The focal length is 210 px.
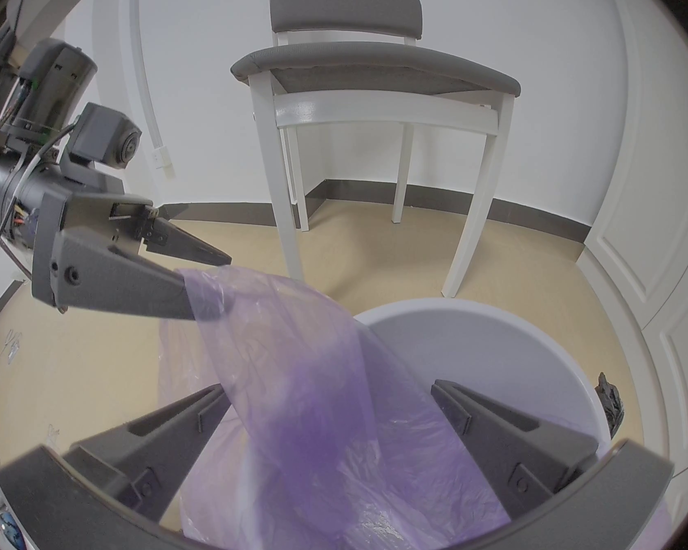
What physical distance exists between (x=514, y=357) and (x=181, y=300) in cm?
21.6

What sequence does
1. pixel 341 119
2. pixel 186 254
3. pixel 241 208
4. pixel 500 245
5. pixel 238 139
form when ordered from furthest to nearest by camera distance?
pixel 241 208, pixel 500 245, pixel 238 139, pixel 341 119, pixel 186 254

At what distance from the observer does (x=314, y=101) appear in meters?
0.200

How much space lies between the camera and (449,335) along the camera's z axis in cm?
15.7

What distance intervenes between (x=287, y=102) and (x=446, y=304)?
264mm

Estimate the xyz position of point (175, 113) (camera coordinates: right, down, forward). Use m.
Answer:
(-0.628, -0.623, 0.533)

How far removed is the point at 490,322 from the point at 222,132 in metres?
0.847

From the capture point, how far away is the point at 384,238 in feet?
2.205

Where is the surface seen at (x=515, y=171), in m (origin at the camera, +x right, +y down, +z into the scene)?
(0.664, -0.398, 0.637)

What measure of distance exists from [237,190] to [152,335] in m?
0.563

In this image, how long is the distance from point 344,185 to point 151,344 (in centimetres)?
87.4

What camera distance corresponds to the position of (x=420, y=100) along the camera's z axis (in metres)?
0.210

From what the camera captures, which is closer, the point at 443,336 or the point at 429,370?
the point at 443,336

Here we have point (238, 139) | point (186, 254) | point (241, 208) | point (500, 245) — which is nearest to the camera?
point (186, 254)

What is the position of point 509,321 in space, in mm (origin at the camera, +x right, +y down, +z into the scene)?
(125, 34, 134)

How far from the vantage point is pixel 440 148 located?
68.3 cm

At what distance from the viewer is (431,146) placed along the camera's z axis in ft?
2.262

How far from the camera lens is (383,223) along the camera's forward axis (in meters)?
0.746

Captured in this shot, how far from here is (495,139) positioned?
25.0 centimetres

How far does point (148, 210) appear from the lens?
4.71 inches

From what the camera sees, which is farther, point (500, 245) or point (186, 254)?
point (500, 245)

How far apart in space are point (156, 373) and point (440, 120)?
2.195 ft

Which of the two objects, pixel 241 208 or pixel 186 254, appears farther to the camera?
pixel 241 208
